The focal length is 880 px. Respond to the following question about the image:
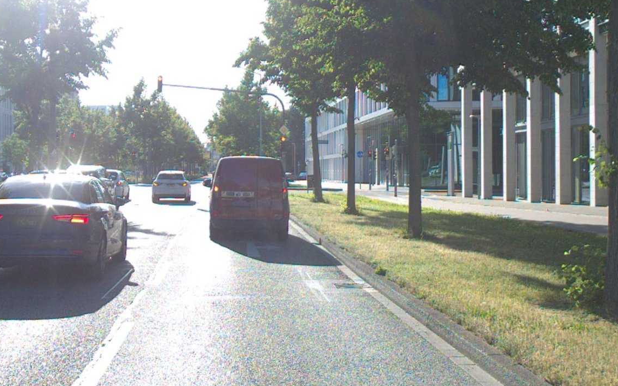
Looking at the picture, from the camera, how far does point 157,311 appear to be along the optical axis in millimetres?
9118

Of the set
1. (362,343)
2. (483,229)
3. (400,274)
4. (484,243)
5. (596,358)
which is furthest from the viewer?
(483,229)

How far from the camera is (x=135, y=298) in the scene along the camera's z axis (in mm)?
9979

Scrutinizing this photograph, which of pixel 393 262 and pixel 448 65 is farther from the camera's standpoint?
pixel 448 65

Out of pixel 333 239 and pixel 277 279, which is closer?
pixel 277 279

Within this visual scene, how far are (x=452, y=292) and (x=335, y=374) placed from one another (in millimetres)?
3382

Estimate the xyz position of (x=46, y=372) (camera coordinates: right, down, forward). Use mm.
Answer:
(-1884, 1224, 6315)

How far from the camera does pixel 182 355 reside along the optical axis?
277 inches

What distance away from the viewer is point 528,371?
628cm

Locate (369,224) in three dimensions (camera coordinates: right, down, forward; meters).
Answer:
(1.43, 0.72, 21.03)

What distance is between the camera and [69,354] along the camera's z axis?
6.92 meters

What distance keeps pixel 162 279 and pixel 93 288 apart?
3.93 feet

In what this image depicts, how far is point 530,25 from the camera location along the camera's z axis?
16.6m

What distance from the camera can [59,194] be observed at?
1134 cm

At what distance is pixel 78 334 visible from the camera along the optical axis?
7.83m

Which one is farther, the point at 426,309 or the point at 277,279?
the point at 277,279

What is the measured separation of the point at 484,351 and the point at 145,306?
12.5 feet

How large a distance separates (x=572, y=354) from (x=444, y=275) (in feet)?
15.5

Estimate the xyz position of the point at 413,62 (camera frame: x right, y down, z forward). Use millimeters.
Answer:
(2263, -2723, 19226)

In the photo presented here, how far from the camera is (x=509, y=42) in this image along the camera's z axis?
1926 cm

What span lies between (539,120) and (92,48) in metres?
21.4

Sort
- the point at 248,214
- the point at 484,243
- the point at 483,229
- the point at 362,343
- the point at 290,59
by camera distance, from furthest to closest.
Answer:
the point at 290,59, the point at 483,229, the point at 248,214, the point at 484,243, the point at 362,343

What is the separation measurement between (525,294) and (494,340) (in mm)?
2763
